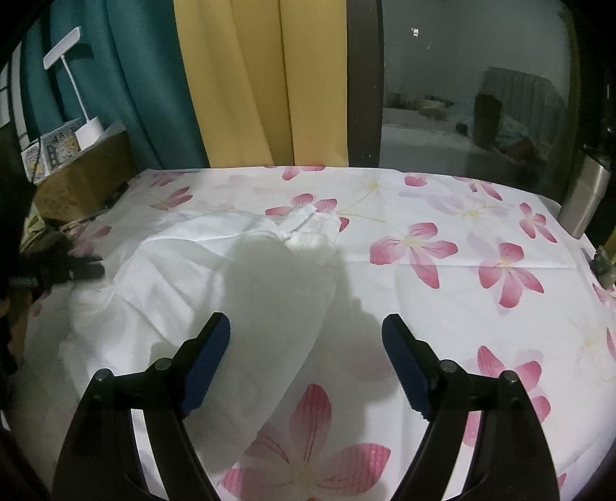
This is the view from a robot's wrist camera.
Query: Distance from camera: which is greater, point column 399, row 145 or point column 409, row 372?
Result: Point column 399, row 145.
Query: From the camera, how far is point column 452, row 345?
Result: Approximately 139 millimeters.
Query: How much farther from the camera is point column 238, row 115 than point column 301, row 83?
Result: Approximately 55 millimeters.
Query: Guess how far point column 258, row 59 is from the lens.
Result: Approximately 256 millimeters.
Query: How much distance separates the camera from point column 297, row 69?
Result: Approximately 251 millimeters.
Query: I need the actual distance from point column 301, row 83 to point column 399, row 145, not the on-screen one.
Result: Approximately 277 millimeters.
